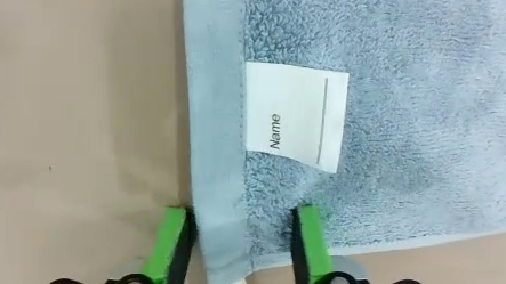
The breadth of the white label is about 3.4 cm.
